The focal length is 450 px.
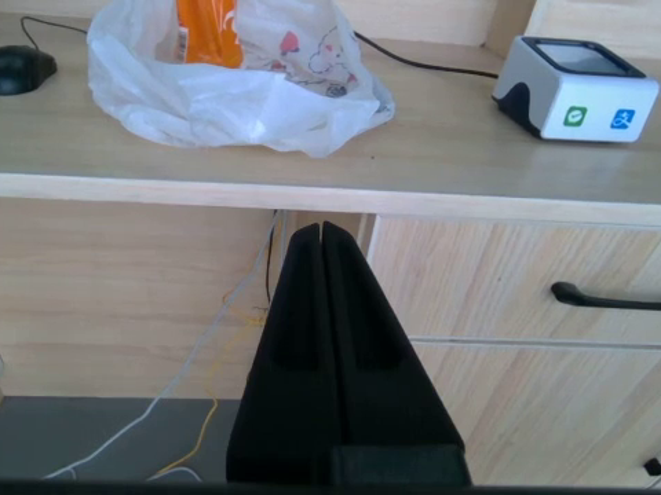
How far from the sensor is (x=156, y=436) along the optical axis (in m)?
1.054

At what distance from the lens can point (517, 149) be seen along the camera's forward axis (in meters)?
0.408

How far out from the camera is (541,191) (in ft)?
1.116

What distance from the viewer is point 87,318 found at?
0.949 meters

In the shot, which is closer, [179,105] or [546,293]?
[179,105]

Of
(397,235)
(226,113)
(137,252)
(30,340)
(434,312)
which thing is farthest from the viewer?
(30,340)

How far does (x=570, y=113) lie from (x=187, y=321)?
835mm

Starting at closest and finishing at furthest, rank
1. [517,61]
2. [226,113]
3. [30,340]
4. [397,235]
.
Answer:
[226,113]
[397,235]
[517,61]
[30,340]

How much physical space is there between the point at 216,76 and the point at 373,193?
126 mm

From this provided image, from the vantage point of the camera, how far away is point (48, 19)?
0.605m

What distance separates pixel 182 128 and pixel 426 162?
0.614 ft

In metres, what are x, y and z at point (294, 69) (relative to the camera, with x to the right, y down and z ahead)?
(-0.044, -0.197, 0.497)

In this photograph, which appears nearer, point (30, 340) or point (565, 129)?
point (565, 129)

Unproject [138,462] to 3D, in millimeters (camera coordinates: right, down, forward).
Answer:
(-463, 518, 1007)

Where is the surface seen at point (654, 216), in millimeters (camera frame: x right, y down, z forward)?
(233, -22, 349)

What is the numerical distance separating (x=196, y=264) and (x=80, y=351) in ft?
1.342

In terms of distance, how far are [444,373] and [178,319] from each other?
70.2cm

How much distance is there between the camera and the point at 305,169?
0.322 meters

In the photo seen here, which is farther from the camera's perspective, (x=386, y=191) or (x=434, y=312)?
(x=434, y=312)

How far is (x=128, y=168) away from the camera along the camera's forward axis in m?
0.295

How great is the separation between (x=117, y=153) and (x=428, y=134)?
263 mm

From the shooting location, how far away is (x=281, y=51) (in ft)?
1.721

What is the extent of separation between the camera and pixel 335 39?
1.565ft
